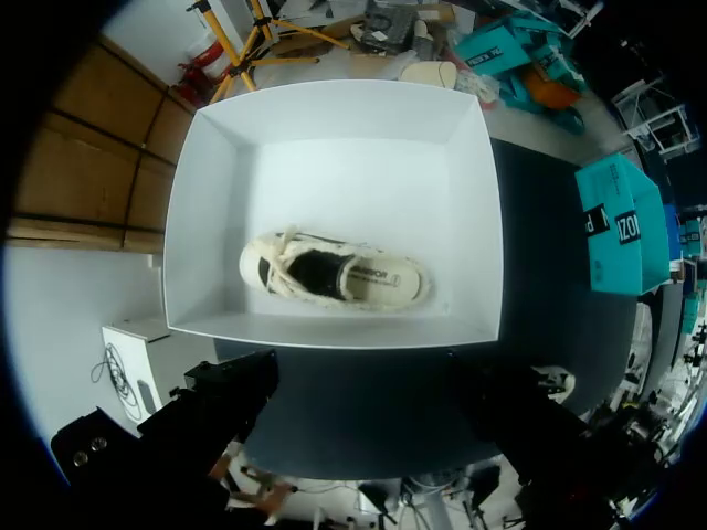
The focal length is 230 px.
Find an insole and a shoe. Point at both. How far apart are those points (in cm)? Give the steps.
Insole: pixel (379, 281), depth ≈ 31.7 cm
Shoe: pixel (291, 264), depth ≈ 27.9 cm
Gap in the image plane ≈ 11.3 cm
Depth gap = 31.7 - 27.9 = 3.8 cm
Total distance = √(gap in the image plane² + depth gap²) = √(11.3² + 3.8²) = 11.9 cm
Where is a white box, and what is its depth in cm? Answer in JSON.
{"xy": [381, 165], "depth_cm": 34.3}
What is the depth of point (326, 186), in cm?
34.4
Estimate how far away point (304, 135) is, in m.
0.332
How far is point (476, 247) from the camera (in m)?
0.257
